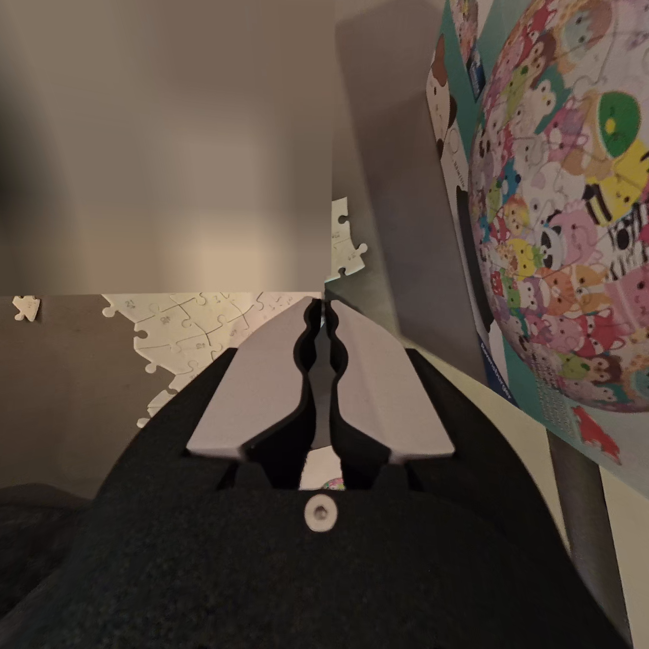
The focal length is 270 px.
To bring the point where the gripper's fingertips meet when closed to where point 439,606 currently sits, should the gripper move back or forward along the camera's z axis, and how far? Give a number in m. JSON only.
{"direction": "back", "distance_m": 0.104}

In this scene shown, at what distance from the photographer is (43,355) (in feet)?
0.753

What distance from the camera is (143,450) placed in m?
0.062

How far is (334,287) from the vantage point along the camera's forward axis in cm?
18.6

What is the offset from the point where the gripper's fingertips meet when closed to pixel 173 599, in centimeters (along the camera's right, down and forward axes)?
(-2.1, 5.0, -10.3)

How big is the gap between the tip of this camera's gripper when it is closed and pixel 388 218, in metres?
0.080

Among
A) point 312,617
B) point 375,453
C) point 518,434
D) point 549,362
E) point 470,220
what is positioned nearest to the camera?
point 312,617

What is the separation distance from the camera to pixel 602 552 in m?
0.166

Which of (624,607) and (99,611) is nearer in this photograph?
(99,611)

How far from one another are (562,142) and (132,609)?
0.441ft

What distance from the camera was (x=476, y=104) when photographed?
113mm

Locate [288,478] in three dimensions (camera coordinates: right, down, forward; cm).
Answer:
(-2.6, 10.9, 19.3)

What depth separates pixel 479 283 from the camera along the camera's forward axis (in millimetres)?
152

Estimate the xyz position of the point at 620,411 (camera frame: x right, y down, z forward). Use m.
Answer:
(0.081, 0.024, 0.075)

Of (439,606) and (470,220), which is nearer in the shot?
(439,606)

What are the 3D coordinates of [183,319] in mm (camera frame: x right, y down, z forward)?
(-89, -3, 172)

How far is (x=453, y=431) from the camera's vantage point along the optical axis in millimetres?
68

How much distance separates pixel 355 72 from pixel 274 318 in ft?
0.586

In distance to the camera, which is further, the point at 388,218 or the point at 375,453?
the point at 388,218

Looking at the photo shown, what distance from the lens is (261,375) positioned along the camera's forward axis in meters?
0.083

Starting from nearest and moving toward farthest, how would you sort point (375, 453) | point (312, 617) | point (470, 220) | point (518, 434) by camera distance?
1. point (312, 617)
2. point (375, 453)
3. point (470, 220)
4. point (518, 434)

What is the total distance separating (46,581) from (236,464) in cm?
24.6

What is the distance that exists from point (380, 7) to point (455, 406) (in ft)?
0.792

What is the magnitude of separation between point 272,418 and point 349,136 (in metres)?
0.186

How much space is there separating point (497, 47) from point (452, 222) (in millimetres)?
87

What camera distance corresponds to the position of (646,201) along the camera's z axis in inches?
2.24

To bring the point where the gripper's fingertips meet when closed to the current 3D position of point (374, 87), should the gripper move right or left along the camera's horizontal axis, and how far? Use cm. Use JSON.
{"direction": "right", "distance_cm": 3.3}
